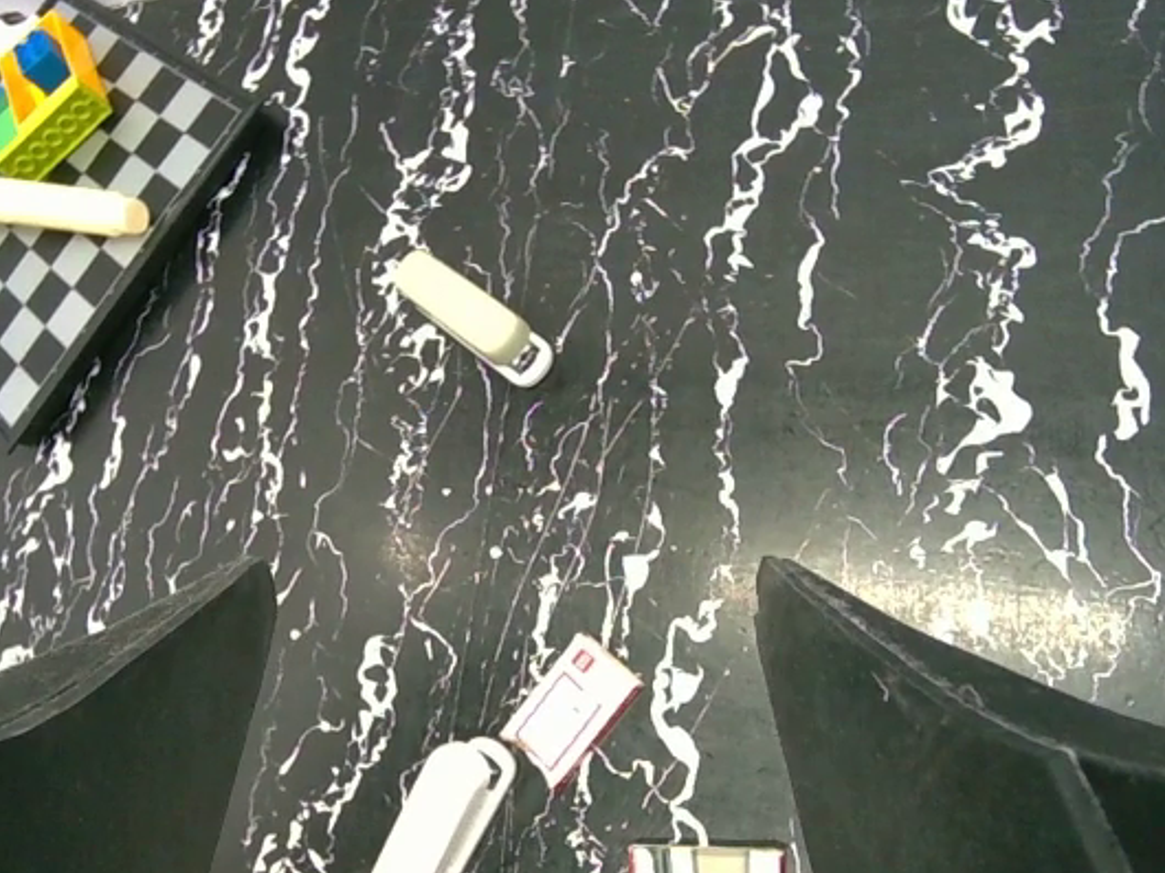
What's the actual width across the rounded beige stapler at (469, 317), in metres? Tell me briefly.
0.029 metres wide.

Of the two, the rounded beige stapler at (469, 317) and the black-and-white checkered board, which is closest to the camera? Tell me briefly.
Looks like the rounded beige stapler.

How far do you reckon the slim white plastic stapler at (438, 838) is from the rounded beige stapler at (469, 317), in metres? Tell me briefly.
Close to 0.262 metres.

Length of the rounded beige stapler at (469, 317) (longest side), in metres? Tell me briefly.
Around 0.109 metres long.

